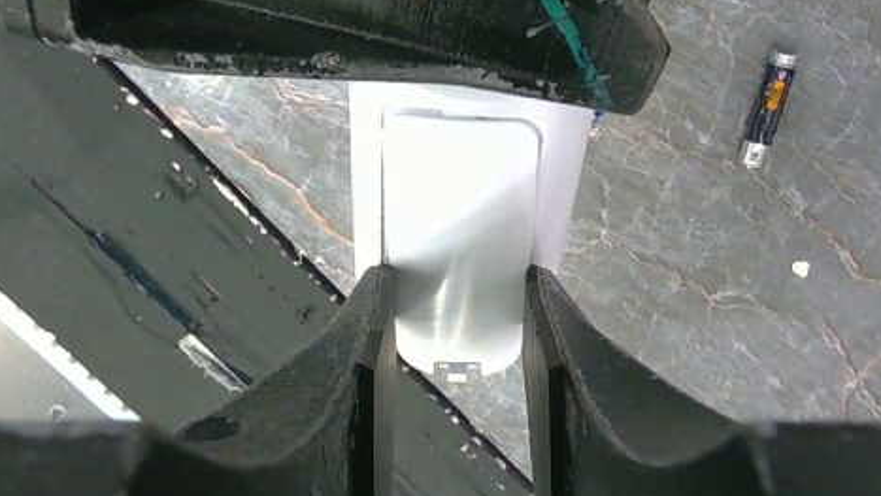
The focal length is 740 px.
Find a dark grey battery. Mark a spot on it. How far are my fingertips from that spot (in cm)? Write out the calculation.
Where the fingertips would meet: at (460, 280), depth ~ 14.9 cm
Dark grey battery: at (780, 74), depth ~ 25.8 cm
Ahead = object depth - fingertip depth = 25.8 - 14.9 = 10.9 cm
Right of the fingertips ~ 11.1 cm
Down from the fingertips ~ -5.9 cm
Distance = sqrt(ahead**2 + right**2 + down**2) = sqrt(10.9**2 + 11.1**2 + (-5.9)**2) = 16.6 cm
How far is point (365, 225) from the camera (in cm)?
15.1
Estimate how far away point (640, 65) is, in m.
0.105
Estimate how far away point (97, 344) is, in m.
0.332
